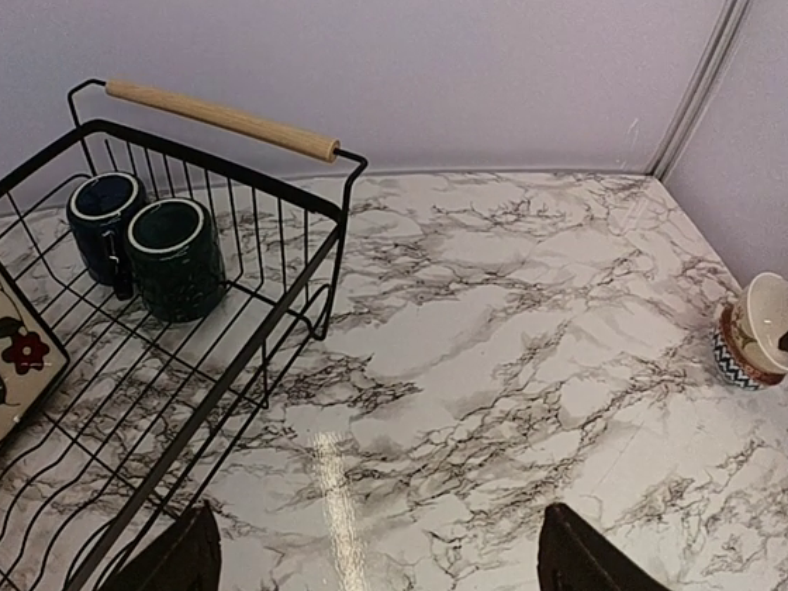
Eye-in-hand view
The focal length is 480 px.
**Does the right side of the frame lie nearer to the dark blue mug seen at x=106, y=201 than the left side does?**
no

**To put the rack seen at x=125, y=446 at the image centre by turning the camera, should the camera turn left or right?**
left

